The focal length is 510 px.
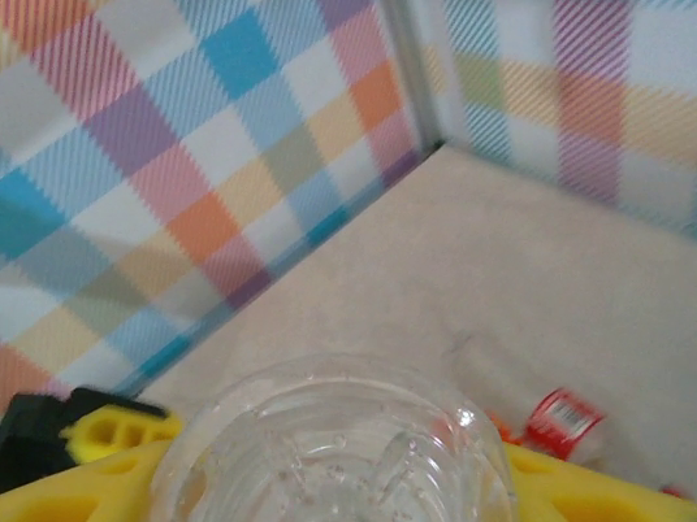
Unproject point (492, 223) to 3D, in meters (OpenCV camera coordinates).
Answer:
(0.201, -0.052, 0.732)

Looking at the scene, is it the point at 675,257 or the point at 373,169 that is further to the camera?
the point at 373,169

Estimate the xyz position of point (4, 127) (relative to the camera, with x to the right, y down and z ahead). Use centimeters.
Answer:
(-38.1, -14.8, 54.6)

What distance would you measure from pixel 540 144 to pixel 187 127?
49.0 centimetres

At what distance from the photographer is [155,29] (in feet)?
1.95

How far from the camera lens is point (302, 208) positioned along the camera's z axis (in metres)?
0.85

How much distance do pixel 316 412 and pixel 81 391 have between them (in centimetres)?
14.5

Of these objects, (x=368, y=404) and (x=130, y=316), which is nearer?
(x=368, y=404)

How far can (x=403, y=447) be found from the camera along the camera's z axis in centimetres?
9.5

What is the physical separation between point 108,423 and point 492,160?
77.3 cm

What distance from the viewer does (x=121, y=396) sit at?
0.20 meters

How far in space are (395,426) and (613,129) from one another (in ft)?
2.11

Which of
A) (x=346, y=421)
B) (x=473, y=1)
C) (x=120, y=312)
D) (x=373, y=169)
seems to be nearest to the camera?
(x=346, y=421)

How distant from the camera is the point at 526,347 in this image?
58.8 cm

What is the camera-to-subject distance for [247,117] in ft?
2.35

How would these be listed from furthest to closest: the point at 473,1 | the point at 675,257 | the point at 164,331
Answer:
the point at 164,331 → the point at 473,1 → the point at 675,257

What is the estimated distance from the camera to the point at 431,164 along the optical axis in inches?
34.14

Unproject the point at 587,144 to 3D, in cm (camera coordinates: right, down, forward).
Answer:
(30.7, -15.0, 67.9)

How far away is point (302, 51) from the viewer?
2.370 ft

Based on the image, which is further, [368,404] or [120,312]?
[120,312]

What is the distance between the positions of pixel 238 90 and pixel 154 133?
129 millimetres

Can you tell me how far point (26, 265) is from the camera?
62.1cm

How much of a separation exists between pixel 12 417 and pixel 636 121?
2.145 feet
